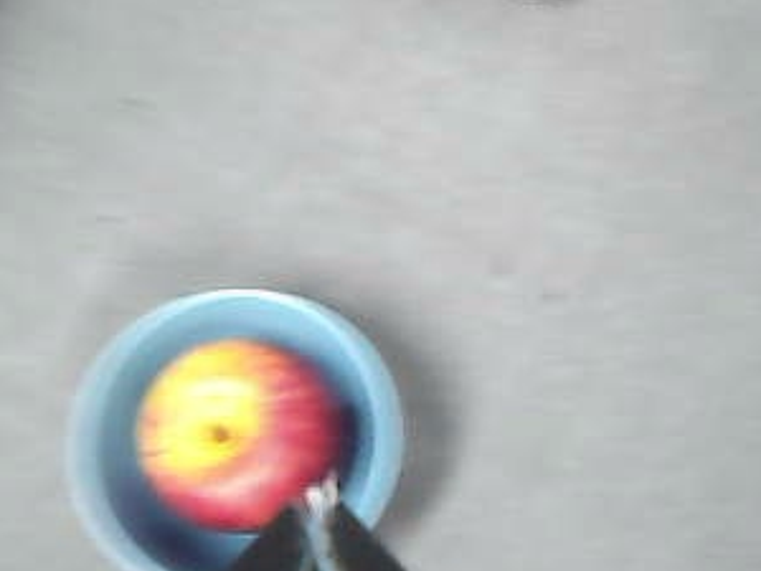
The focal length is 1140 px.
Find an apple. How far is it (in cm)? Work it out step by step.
Position in the image: (239, 422)
Opposite edges: (160, 491), (311, 366)
Size in the image = sqrt((311 - 160)^2 + (491 - 366)^2) = 196 px
Actual size ≈ 7.4 cm
Depth = focal length * actual size / size in the image = 1140 * 7.4 / 196 = 43.0 cm
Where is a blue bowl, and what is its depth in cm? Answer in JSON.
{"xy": [156, 544], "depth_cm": 43.6}
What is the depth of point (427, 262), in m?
0.506
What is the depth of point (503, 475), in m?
0.471
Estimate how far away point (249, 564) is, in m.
0.110
